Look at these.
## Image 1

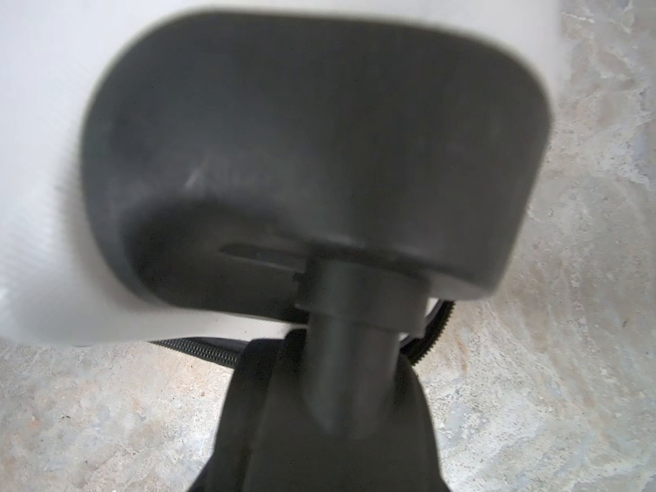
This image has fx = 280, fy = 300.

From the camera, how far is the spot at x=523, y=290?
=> about 22.1 cm
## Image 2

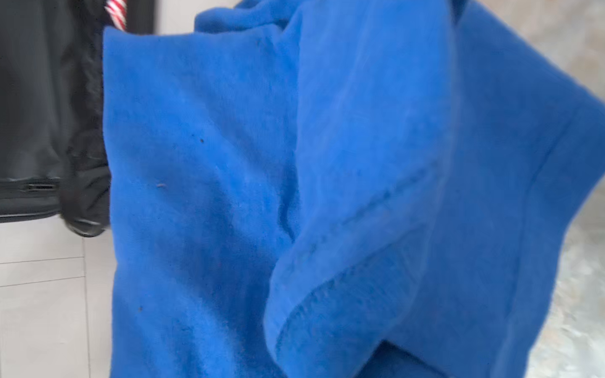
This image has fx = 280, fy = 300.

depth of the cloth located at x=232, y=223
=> about 12.4 cm
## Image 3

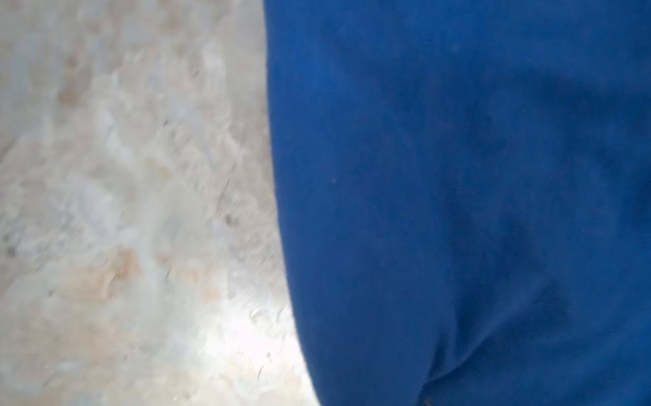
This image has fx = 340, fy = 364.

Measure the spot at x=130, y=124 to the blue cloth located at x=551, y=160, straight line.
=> about 13.8 cm
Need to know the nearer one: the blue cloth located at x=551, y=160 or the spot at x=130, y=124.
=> the blue cloth located at x=551, y=160
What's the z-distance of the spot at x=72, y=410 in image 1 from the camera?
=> about 24.7 cm
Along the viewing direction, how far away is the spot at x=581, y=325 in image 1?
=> about 21.1 cm
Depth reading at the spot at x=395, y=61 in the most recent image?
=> about 9.4 cm
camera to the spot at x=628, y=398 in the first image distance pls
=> about 19.8 cm
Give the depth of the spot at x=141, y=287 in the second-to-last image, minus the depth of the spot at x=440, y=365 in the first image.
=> -9.5 cm
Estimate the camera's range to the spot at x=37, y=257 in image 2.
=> about 54.9 cm
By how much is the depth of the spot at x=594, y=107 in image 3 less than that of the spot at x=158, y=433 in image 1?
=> 14.5 cm
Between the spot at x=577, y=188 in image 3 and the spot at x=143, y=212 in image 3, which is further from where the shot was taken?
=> the spot at x=143, y=212 in image 3
